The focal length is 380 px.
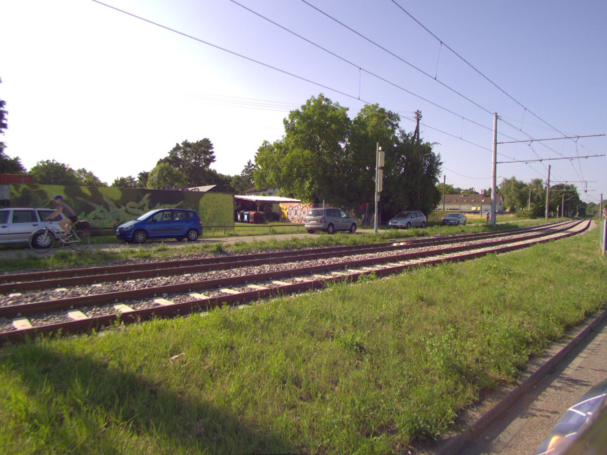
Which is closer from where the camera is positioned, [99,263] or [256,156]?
[99,263]

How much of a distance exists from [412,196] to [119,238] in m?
31.8

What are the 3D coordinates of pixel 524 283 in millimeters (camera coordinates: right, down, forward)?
(3998, 970, 7133)

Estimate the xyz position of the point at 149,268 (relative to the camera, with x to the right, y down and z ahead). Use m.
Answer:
(-3.95, 1.01, 9.40)

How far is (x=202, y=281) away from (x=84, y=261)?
4.35 meters

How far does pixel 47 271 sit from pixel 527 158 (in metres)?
36.1

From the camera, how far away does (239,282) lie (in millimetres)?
7480

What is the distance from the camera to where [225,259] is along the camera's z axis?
36.3ft

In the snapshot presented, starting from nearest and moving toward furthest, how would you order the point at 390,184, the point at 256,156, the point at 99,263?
the point at 99,263 < the point at 390,184 < the point at 256,156

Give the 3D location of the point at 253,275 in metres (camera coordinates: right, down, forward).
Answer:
(-1.03, 0.94, 7.74)

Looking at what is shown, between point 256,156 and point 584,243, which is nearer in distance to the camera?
point 584,243

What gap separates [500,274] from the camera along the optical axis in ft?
24.8

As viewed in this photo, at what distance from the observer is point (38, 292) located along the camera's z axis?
604 cm

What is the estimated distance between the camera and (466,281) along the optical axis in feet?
21.1

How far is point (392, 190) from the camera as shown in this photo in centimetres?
3860

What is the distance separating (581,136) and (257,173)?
94.3 feet

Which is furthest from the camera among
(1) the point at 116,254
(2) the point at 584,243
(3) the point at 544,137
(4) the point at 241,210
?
(4) the point at 241,210

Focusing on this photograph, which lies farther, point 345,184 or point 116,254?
point 345,184

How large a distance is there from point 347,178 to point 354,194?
1.91 m

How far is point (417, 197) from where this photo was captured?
40750 mm

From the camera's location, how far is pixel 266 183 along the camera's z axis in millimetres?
42793

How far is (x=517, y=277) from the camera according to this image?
7588 mm

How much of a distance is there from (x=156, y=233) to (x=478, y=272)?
1305 cm
